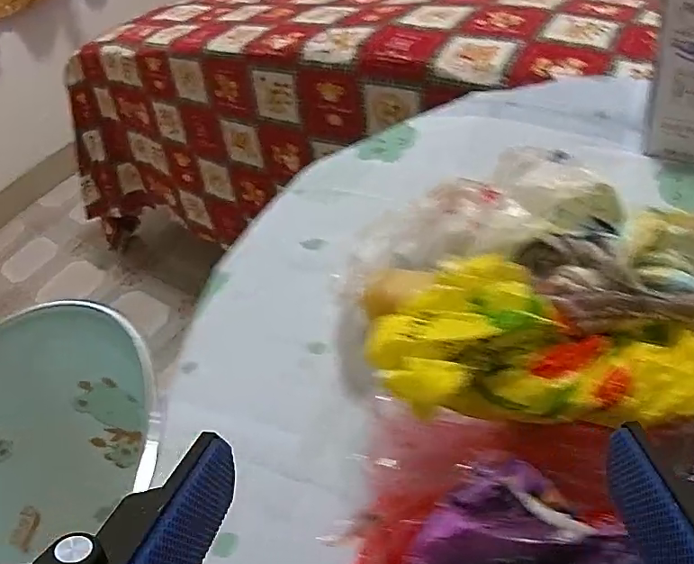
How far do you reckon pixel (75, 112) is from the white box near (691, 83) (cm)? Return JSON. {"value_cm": 121.9}
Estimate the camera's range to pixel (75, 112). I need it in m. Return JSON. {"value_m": 1.130}
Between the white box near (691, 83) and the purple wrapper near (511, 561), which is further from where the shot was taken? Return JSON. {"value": "white box"}
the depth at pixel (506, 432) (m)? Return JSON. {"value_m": 0.161}
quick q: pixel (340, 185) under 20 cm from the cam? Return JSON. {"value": false}
